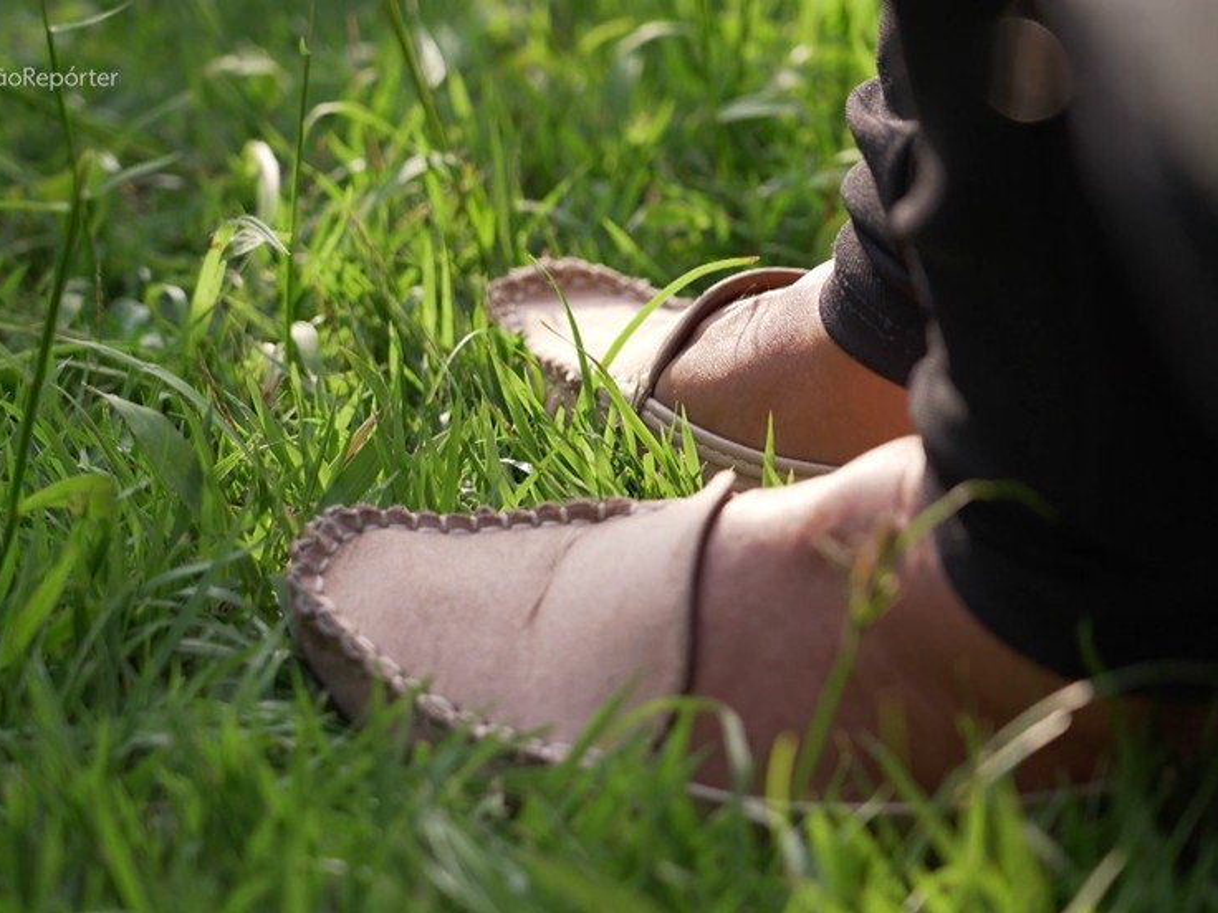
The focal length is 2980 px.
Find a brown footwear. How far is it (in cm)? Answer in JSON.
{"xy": [674, 624], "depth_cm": 90.4}
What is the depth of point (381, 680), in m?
0.918
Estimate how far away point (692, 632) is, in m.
0.903
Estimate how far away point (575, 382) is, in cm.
117.8
